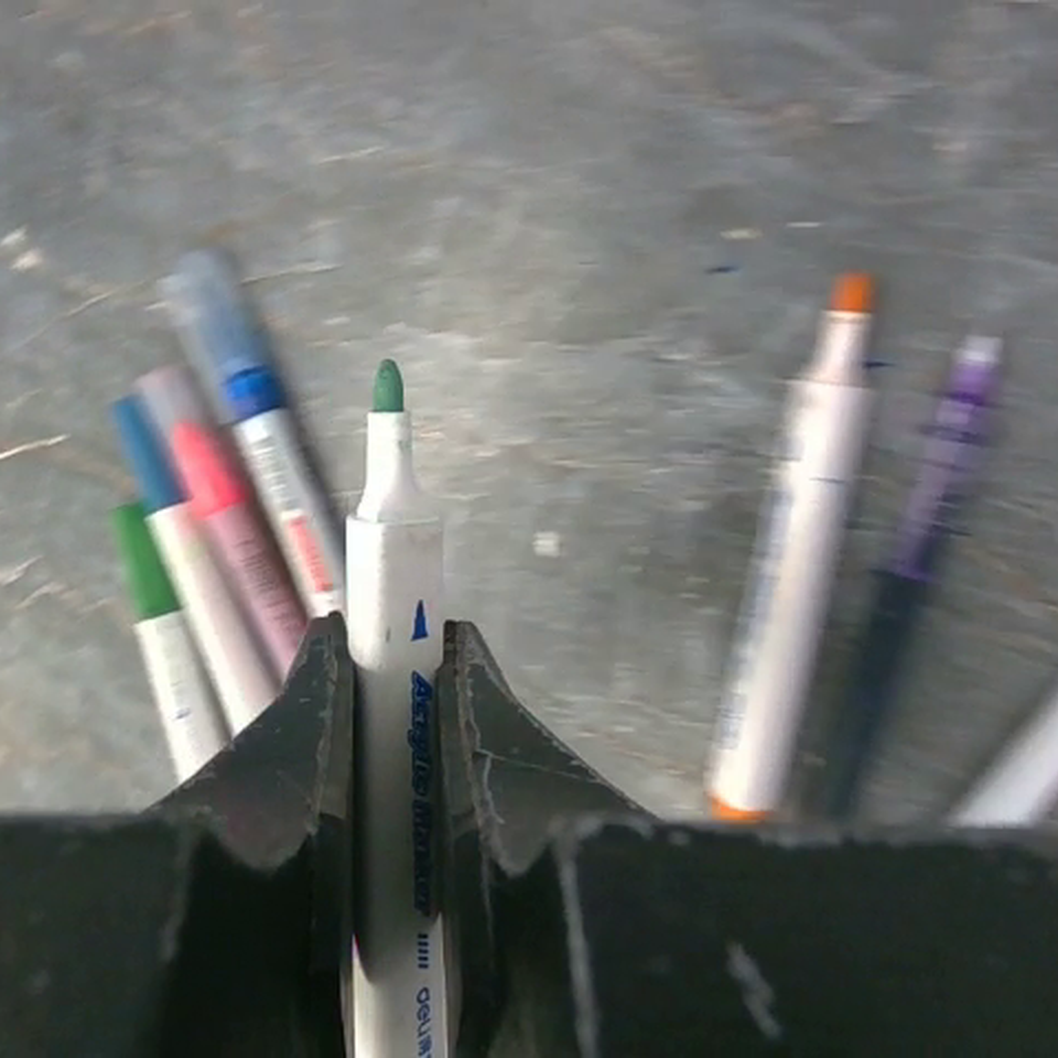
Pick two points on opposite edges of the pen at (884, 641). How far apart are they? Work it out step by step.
True span ≈ 9.7 cm
Endpoints: (825, 807), (993, 338)
Span in the image = √((993 − 825)² + (807 − 338)²) = 498 px
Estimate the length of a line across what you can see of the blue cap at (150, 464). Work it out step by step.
True span ≈ 2.9 cm
Endpoints: (124, 400), (167, 506)
Span in the image = √((167 − 124)² + (506 − 400)²) = 114 px
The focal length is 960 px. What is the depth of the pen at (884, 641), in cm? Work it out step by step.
Distance from the camera = focal length × true span / span in the image = 960 × 9.7 / 498 = 18.7 cm
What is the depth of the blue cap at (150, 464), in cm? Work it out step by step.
Distance from the camera = focal length × true span / span in the image = 960 × 2.9 / 114 = 24.4 cm
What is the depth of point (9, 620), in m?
0.282
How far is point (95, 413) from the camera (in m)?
0.258
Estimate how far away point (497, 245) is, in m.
0.207
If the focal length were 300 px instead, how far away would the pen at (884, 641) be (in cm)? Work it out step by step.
Distance from the camera = focal length × true span / span in the image = 300 × 9.7 / 498 = 5.8 cm
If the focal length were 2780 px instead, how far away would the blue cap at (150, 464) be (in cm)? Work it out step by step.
Distance from the camera = focal length × true span / span in the image = 2780 × 2.9 / 114 = 70.7 cm
